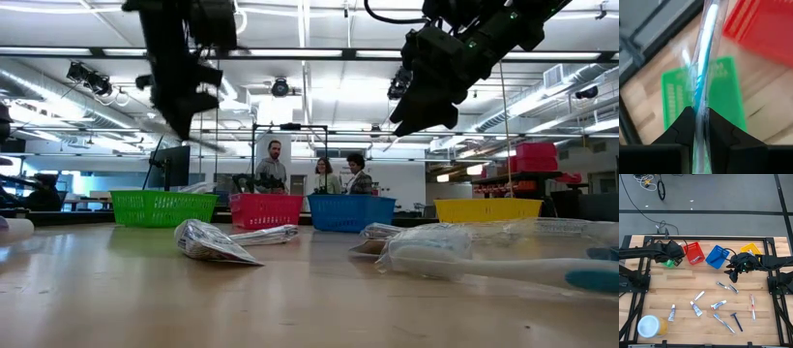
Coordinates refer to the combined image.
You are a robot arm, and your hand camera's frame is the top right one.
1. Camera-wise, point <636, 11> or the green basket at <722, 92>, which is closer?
The green basket at <722, 92>.
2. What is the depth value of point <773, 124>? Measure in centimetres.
23.7 cm.
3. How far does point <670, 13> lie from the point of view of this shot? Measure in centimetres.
137.4 cm.
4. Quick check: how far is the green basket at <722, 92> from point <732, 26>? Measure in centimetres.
9.9 cm.
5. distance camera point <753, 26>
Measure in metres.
0.266 m.
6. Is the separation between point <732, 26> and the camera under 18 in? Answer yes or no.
Yes.
